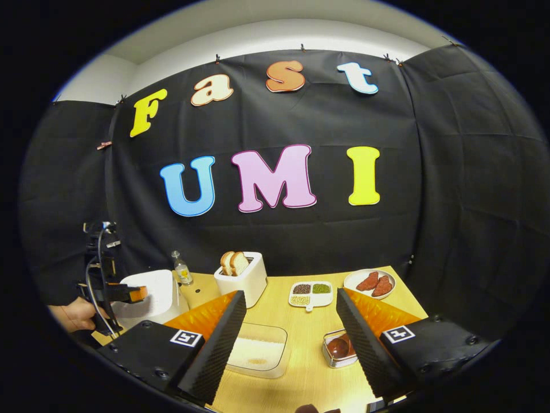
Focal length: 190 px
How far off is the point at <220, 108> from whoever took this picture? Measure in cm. Close to 75 centimeters.
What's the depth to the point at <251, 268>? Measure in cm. Depth: 60 centimeters.
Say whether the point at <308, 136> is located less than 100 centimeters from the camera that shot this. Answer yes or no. Yes.
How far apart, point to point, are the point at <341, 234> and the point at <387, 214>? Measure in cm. About 26 centimeters, straight-line.
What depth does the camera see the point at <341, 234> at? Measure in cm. 81 centimeters, roughly.
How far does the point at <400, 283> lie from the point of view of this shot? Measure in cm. It's about 52 centimeters away.
